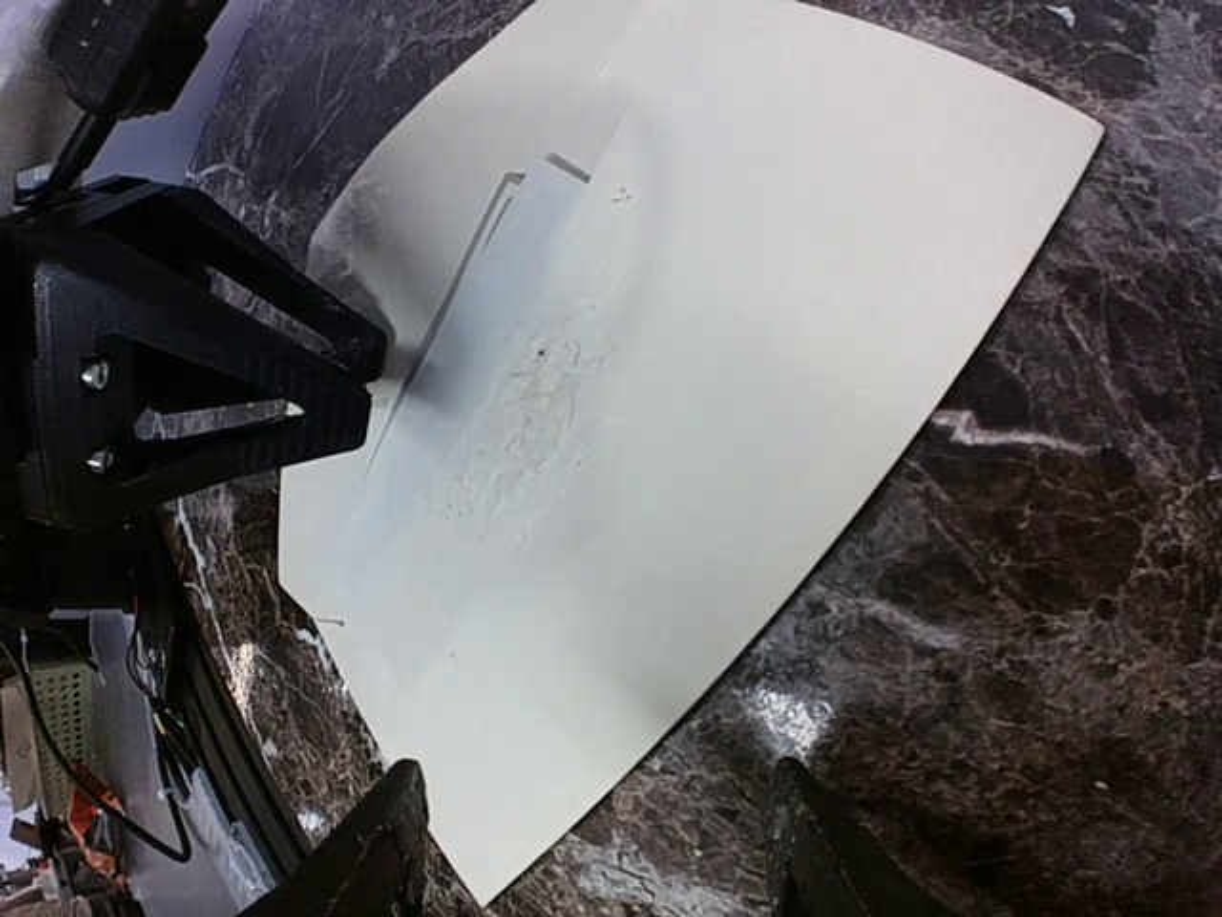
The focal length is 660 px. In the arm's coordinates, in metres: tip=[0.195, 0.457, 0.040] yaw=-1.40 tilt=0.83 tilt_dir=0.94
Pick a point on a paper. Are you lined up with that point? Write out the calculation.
Paper: pixel (808, 218)
Where the gripper would land if it went straight down: (688, 745)
Offset right in the picture ≈ 0.029 m
Offset up in the picture ≈ 0.096 m
Picture right, in the arm's axes = (cos(yaw), sin(yaw)) = (cos(-1.40), sin(-1.40)) = (0.170, -0.985)
Picture up, in the arm's axes = (-sin(yaw), cos(yaw)) = (0.985, 0.170)
Move = offset right × picture right + offset up × picture up = 0.029 × (0.170, -0.985) + 0.096 × (0.985, 0.170) = (0.099, -0.012) m
Goal = tip + move = (0.195, 0.457) + (0.099, -0.012) = (0.294, 0.445) m
Distance to move = √(0.099² + (-0.012)²) = 0.100 m
Lined up (within 0.02 m)? 0.100 ≥ 0.02, so no
